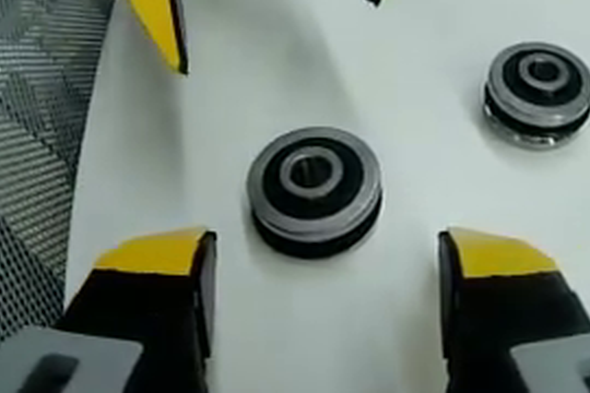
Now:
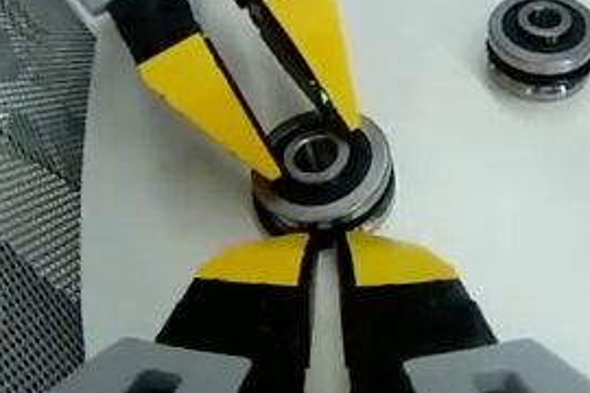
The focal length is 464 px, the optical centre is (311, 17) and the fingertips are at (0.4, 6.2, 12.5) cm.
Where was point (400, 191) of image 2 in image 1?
[386, 216]
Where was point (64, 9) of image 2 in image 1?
out of view
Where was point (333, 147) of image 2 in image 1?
[328, 167]
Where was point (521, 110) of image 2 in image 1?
[510, 155]
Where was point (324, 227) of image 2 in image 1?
[312, 241]
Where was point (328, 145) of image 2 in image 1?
[324, 164]
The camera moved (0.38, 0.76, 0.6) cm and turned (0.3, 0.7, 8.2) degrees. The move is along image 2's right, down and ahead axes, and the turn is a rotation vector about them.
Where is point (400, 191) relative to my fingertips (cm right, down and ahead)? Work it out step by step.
In image 1: (386, 216)
Lens distortion: too large to triangulate
Depth ≈ 13.4 cm
Right of the camera ≈ 2.8 cm
Down from the camera ≈ 5.3 cm
Offset = (right, down, depth) - fingertips = (2.8, 5.3, 13.4) - (0.4, 6.2, 12.5) = (2.4, -0.9, 0.9) cm
Would the fingertips close on that exact spot? maybe
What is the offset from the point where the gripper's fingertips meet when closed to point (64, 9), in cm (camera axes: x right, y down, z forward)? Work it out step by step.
In image 1: out of view, so can't triangulate
Depth ≈ 26.4 cm
Right of the camera ≈ -15.6 cm
Down from the camera ≈ -0.5 cm
Offset = (right, down, depth) - fingertips = (-15.6, -0.5, 26.4) - (0.4, 6.2, 12.5) = (-16.0, -6.7, 13.9) cm
Would the fingertips close on that exact spot? no
